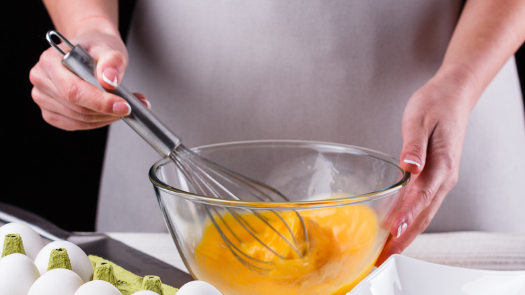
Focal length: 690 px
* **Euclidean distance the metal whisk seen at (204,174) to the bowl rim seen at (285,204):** 0.163 m
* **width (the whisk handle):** 0.026 m
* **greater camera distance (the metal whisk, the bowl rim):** the metal whisk
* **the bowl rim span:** 0.205 m
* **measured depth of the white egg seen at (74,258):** 0.540 m
